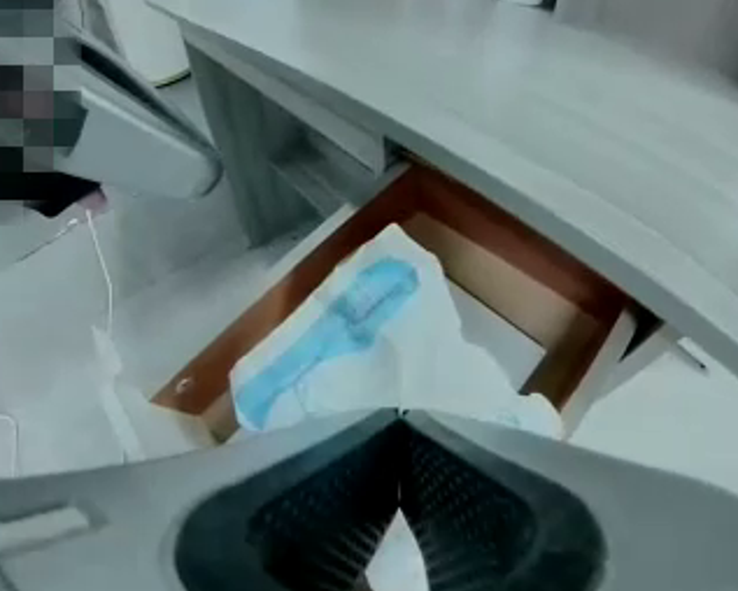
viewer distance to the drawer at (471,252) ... 0.26 metres
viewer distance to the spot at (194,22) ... 0.30 metres
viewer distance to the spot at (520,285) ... 0.24 metres
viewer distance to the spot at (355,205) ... 0.23 metres
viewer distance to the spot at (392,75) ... 0.17 metres
